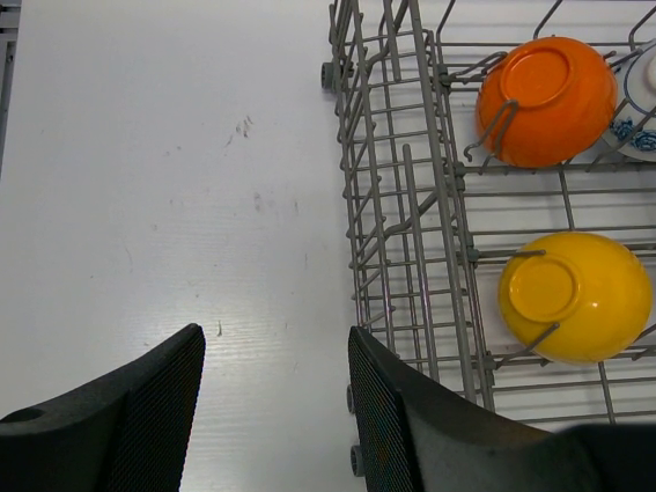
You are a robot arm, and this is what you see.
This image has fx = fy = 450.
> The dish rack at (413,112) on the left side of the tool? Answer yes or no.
No.
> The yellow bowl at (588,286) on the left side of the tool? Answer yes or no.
No.
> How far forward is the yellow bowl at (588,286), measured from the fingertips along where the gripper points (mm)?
Roughly 127 millimeters.
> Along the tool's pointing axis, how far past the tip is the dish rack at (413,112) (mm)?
Roughly 368 millimeters.
